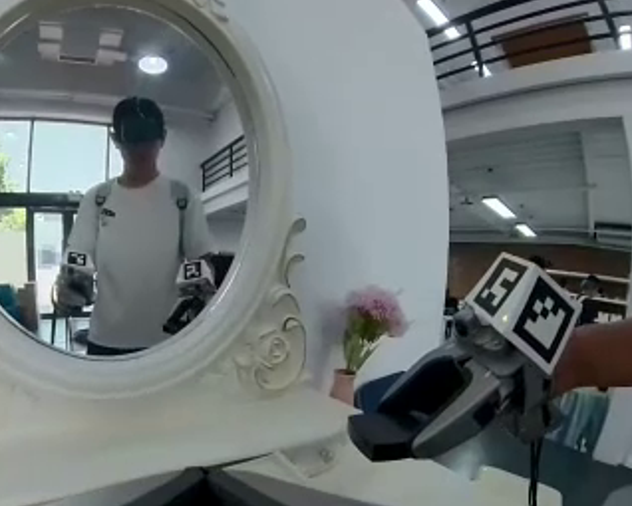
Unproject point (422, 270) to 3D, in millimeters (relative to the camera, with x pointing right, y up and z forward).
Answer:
(318, -46, 950)

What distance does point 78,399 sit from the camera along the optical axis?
0.865 ft

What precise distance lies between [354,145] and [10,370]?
2.458 ft

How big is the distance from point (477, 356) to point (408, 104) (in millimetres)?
839

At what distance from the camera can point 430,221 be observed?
98.7 cm

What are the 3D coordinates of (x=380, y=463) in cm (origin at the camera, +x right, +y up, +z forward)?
(13.5, -34.3, 45.5)

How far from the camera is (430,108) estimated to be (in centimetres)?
104.6

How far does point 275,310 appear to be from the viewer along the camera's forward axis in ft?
1.632

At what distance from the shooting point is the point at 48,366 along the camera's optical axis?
239mm

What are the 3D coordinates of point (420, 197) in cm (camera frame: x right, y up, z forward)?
(30.4, 16.4, 93.8)

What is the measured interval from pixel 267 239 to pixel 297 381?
26.7 cm

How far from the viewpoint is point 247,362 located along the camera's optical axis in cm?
45.7

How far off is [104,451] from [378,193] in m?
0.755

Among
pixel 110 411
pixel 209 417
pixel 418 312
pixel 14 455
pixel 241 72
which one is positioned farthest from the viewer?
pixel 418 312

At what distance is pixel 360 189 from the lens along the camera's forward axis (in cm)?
71.4

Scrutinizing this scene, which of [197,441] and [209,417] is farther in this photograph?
[209,417]

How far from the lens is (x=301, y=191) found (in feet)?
1.873

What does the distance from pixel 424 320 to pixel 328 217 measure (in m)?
0.546

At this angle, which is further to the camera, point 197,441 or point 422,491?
point 422,491

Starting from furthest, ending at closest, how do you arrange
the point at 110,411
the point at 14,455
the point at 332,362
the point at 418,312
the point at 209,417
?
1. the point at 418,312
2. the point at 332,362
3. the point at 209,417
4. the point at 110,411
5. the point at 14,455

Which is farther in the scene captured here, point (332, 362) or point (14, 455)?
point (332, 362)

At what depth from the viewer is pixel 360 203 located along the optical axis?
71.2 cm

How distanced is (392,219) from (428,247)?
228 mm
